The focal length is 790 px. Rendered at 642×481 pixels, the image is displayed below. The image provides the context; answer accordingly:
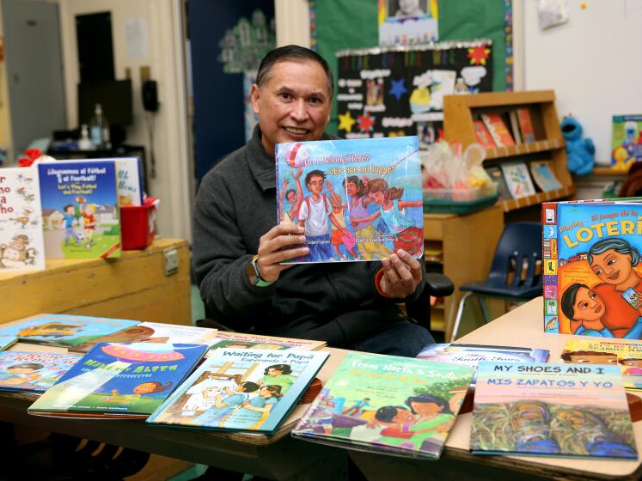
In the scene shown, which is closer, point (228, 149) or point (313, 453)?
point (313, 453)

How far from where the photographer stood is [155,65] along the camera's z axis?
6.51 m

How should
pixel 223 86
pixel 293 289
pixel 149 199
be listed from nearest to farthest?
pixel 293 289 < pixel 149 199 < pixel 223 86

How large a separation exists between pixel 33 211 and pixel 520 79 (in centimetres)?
328

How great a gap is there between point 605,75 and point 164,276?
9.66 ft

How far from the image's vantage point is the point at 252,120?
264 inches

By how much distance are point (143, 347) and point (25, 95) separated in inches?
223

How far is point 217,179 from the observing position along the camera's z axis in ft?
7.75

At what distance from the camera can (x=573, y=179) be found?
4745 mm

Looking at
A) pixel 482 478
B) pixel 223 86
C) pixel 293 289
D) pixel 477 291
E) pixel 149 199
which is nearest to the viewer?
pixel 482 478

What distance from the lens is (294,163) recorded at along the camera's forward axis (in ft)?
6.36

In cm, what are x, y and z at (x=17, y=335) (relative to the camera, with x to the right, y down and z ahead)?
(-79, 25, 204)

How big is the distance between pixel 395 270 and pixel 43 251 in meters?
1.11

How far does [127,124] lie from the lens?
6544mm

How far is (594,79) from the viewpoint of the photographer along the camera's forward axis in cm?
452

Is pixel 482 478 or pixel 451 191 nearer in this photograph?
pixel 482 478

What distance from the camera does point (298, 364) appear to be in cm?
157

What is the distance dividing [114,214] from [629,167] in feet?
9.45

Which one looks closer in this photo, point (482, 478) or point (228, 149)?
point (482, 478)

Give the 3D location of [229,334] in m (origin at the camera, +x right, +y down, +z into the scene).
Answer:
(-0.23, 0.23, 1.96)

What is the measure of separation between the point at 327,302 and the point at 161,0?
4848 millimetres

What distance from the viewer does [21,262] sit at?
7.78 feet

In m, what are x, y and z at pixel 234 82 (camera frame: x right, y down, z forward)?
(-0.73, -1.32, 6.56)
